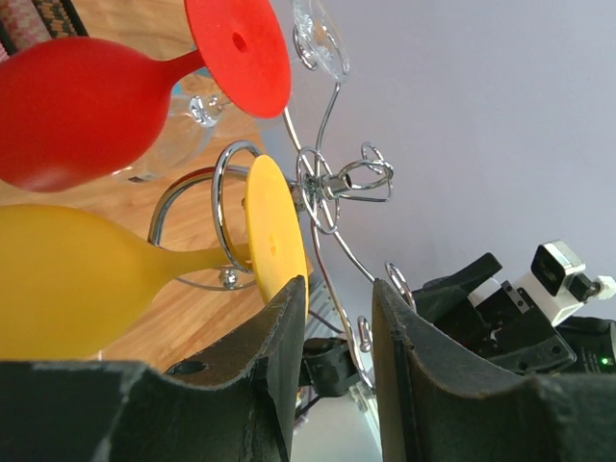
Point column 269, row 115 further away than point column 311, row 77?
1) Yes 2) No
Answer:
2)
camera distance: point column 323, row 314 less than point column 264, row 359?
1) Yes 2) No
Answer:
2)
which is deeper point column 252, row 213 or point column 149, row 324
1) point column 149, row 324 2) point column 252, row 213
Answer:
1)
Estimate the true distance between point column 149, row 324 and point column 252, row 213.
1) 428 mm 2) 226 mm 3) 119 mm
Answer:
1)
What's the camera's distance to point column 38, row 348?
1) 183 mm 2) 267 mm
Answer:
1)
